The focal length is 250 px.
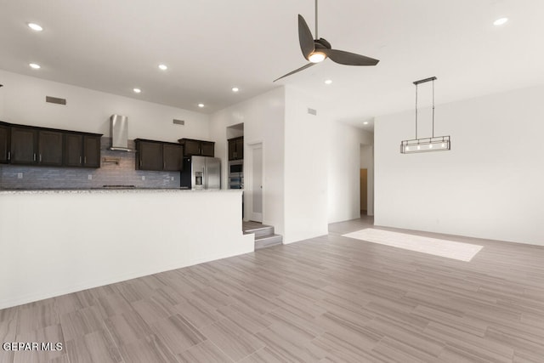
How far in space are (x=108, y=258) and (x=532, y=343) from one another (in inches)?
191

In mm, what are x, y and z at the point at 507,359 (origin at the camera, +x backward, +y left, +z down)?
(-1968, -1888, 1422)

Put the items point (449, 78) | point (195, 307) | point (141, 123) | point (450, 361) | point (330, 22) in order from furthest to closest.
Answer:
point (141, 123) > point (449, 78) > point (330, 22) > point (195, 307) > point (450, 361)

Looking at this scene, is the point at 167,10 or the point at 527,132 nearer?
the point at 167,10

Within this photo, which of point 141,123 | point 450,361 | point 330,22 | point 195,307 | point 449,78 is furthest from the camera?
point 141,123

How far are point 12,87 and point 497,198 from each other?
1138 centimetres

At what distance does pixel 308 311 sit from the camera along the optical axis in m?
2.70

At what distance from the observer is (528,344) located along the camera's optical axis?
2.16 metres

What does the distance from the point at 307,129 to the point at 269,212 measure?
229cm

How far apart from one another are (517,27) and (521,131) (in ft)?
11.6

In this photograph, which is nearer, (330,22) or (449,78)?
(330,22)

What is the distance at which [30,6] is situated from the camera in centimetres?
311

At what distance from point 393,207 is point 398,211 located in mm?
199

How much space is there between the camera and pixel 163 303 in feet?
9.57

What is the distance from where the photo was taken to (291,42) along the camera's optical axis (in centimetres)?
390

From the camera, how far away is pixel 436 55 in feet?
14.0

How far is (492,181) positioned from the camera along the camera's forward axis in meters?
6.18

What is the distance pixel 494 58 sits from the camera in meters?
4.36

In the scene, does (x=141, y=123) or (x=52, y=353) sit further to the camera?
(x=141, y=123)

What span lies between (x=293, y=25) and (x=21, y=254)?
15.0 feet

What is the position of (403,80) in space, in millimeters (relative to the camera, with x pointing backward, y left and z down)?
(-5355, -2861, -2203)

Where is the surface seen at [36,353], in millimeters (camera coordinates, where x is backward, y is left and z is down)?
(-2047, 1957, 1430)

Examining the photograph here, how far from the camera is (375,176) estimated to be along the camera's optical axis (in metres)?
8.40
